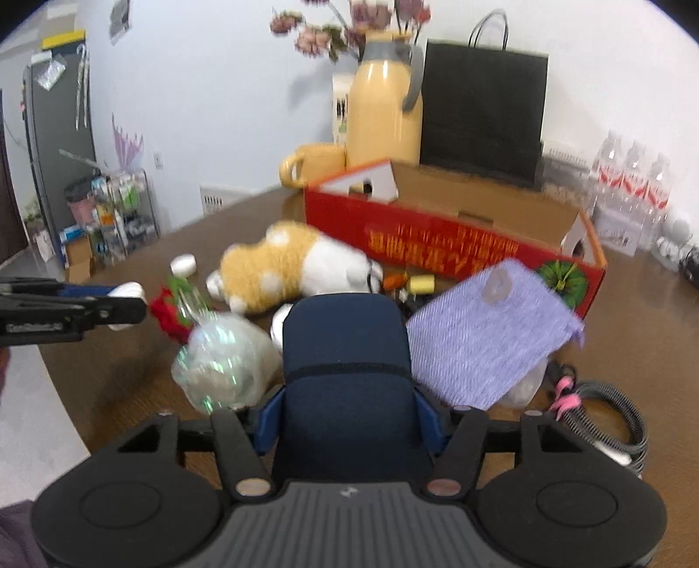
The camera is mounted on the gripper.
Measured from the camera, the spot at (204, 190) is 1218 mm away.
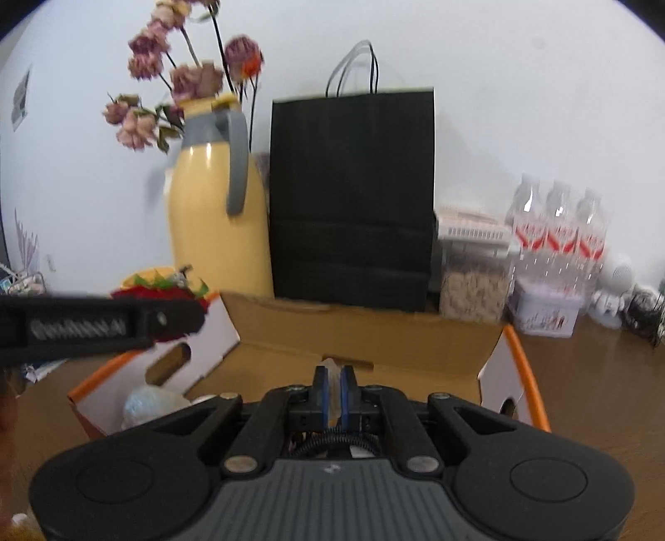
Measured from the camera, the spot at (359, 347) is 328 mm away.
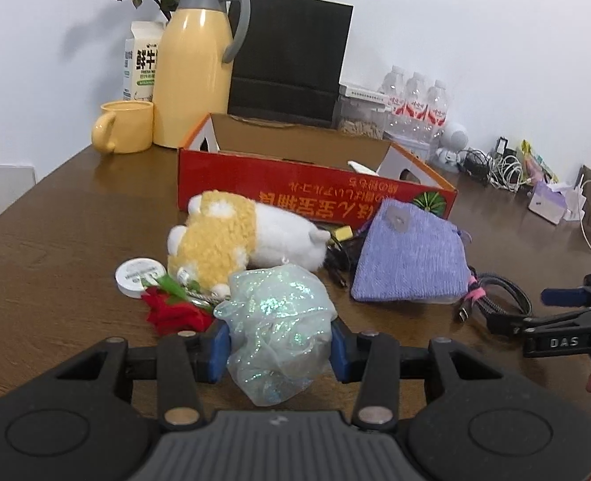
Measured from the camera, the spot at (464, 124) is 821 mm away.
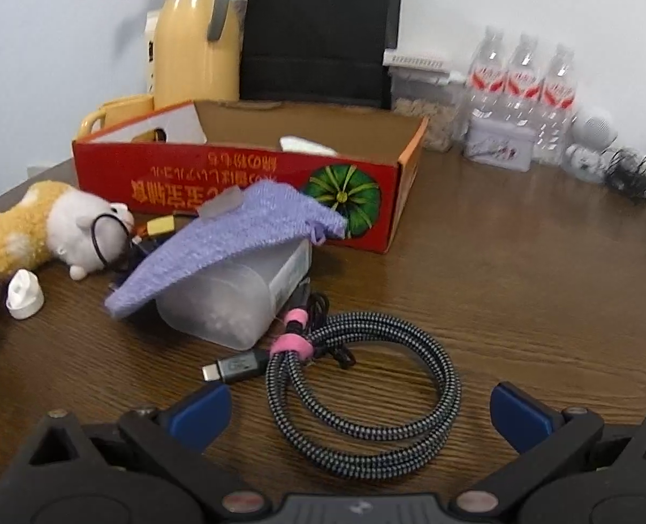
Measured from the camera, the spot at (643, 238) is 372 mm away.
